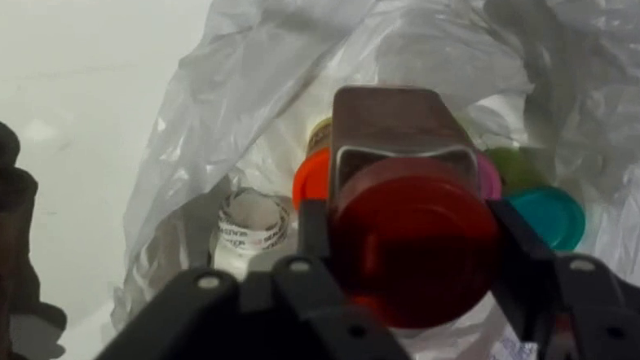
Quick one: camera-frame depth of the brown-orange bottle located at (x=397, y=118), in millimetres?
191 millimetres.
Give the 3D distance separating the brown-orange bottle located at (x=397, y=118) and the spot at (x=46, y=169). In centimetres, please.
24.8 centimetres.
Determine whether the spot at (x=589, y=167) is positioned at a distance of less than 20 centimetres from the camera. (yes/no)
No.
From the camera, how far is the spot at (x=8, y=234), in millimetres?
352 millimetres.
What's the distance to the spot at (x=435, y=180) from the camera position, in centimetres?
14.8 centimetres.
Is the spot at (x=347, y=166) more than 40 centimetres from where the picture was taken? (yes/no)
No.
